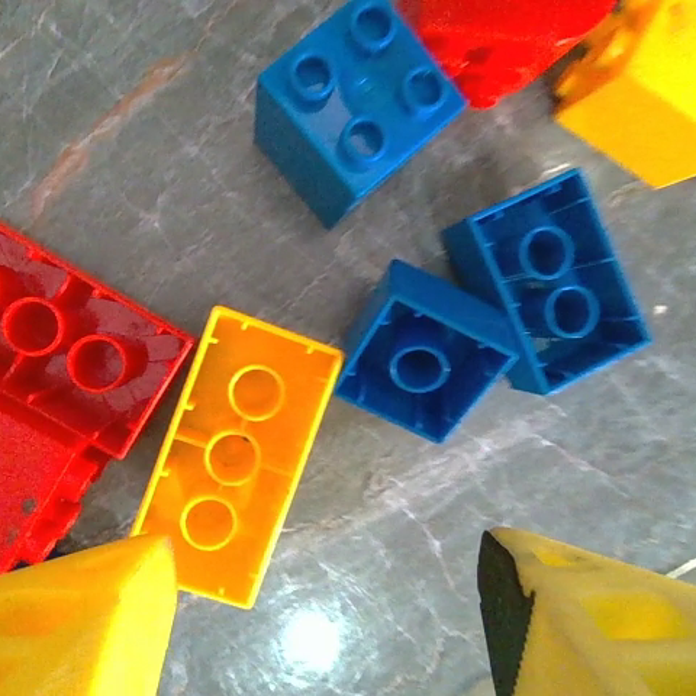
Q1. If I put my fingers on the right side of the blue brick at x=355, y=97, from the camera's view, are they between the blue brick at x=355, y=97 and the yellow brick at x=677, y=86?
A1. yes

Q2. Splitting the picture with one vertical line so the blue brick at x=355, y=97 and the yellow brick at x=677, y=86 land on different sides, which side gets the yellow brick at x=677, y=86: left or right?
A2. right

